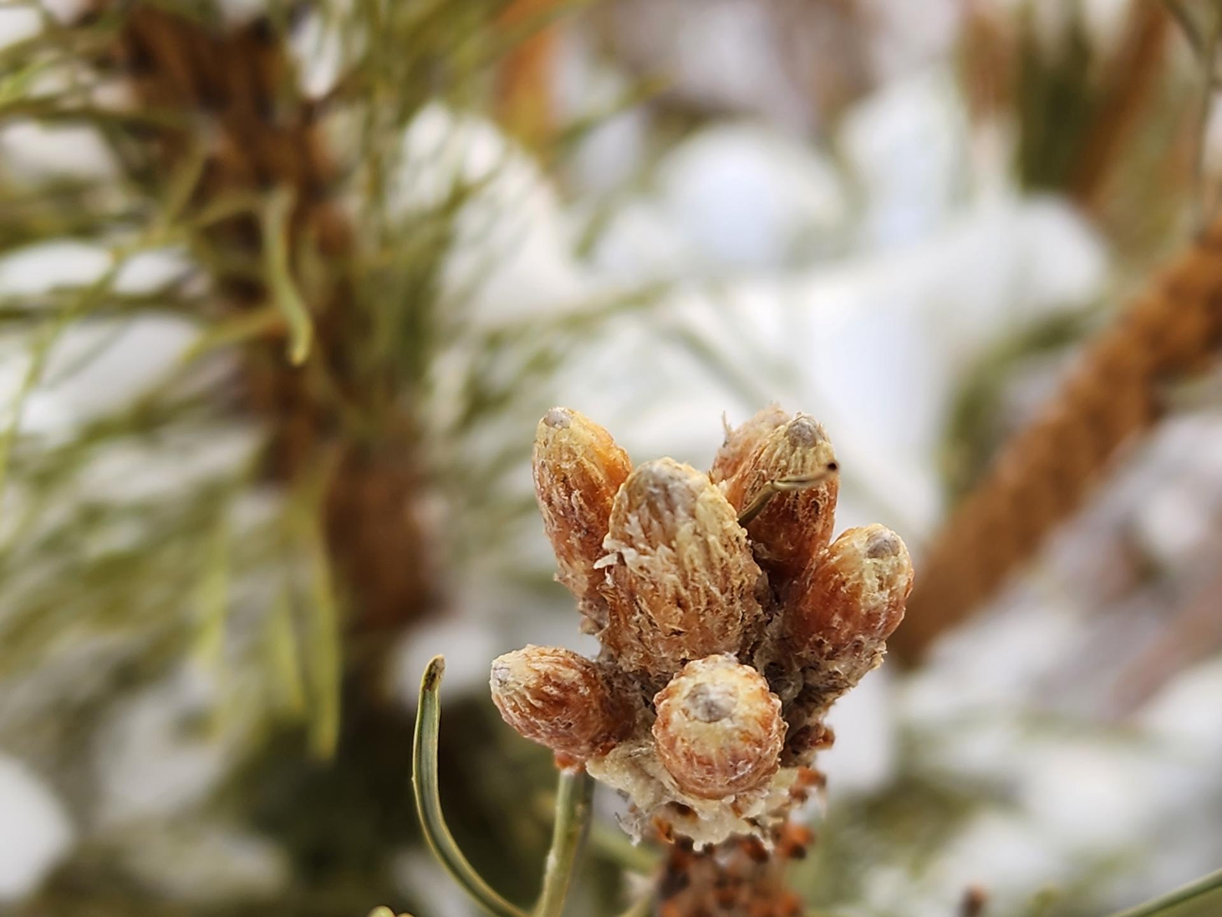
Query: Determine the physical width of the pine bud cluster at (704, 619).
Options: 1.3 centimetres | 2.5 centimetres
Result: 2.5 centimetres
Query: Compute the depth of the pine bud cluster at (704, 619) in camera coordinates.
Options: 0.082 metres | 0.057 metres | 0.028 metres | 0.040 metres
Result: 0.082 metres
